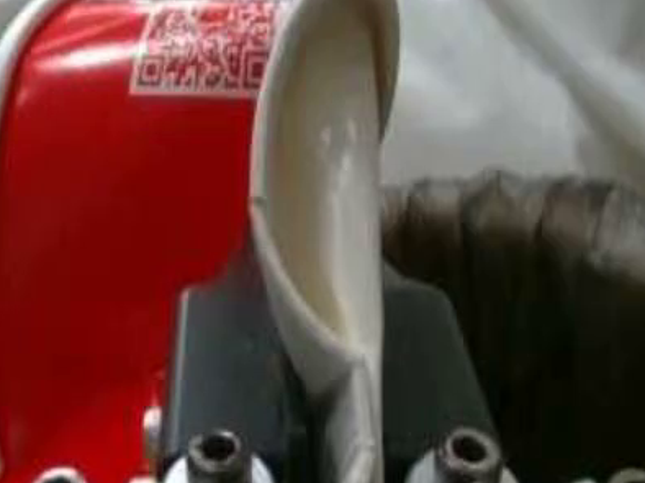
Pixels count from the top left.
the depth at the spot at x=552, y=308?
Answer: 0.194 meters
Say the depth of the cup at pixel x=112, y=213.
Answer: 0.144 meters
Farther one, the spot at x=0, y=198 or the spot at x=336, y=397?
Answer: the spot at x=0, y=198
Is the spot at x=274, y=349 set back farther from the camera than the spot at x=470, y=118? Reply YES or NO.
Answer: NO
Let me know the depth of the spot at x=58, y=171.
Answer: 0.145 meters
